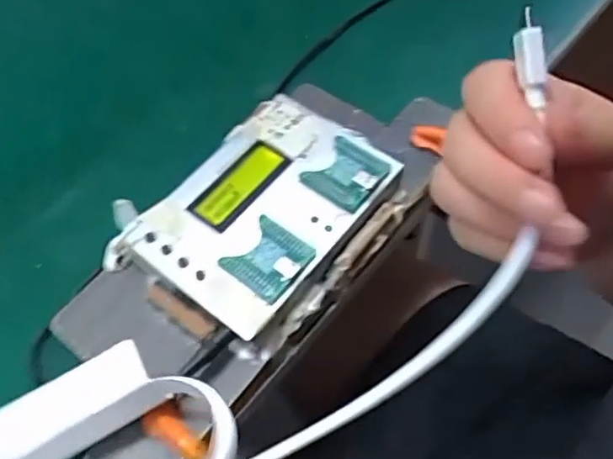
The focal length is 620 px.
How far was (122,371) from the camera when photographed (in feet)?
0.967

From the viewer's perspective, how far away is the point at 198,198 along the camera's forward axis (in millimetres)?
369

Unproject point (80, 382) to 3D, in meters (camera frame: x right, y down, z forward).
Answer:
(-0.108, 0.073, 0.296)

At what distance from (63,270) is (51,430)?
0.426ft

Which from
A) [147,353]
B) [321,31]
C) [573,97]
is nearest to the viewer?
[573,97]

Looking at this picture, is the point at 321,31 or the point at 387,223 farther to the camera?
the point at 321,31

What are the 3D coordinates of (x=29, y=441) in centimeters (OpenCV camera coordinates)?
(-12.8, 9.9, 28.8)

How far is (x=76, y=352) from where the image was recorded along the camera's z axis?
1.145 feet

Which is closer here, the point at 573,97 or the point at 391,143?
the point at 573,97

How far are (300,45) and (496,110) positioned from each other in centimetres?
72.6

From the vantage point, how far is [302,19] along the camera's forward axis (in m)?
0.845

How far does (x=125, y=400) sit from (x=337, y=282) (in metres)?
0.135

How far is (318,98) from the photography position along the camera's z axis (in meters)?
0.429

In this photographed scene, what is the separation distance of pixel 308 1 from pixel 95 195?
49.9 cm

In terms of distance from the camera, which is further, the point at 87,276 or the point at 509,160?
the point at 87,276

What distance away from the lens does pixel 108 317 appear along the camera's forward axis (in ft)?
1.167

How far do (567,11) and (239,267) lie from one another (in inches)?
20.26

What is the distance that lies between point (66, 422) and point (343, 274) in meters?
0.166

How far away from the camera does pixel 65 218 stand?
410 mm

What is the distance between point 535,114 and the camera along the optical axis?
20.2 centimetres

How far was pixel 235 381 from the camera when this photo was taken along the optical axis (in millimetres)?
338

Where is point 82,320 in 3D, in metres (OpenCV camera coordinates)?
(-0.128, 0.052, 0.355)

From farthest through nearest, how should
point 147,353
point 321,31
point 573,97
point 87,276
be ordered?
point 321,31, point 87,276, point 147,353, point 573,97
